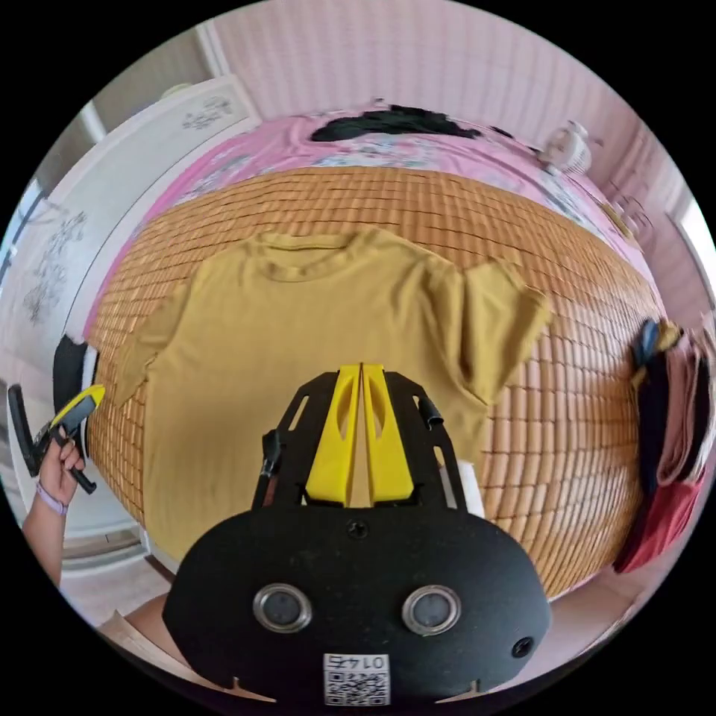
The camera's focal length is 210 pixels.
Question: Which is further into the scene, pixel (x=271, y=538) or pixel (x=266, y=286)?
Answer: Pixel (x=266, y=286)

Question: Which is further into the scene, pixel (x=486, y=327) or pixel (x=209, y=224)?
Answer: Pixel (x=209, y=224)

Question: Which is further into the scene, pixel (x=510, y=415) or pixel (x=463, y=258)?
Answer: Pixel (x=463, y=258)

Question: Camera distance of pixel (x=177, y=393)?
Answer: Around 248 millimetres

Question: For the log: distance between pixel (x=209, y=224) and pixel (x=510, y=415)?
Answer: Around 704 millimetres

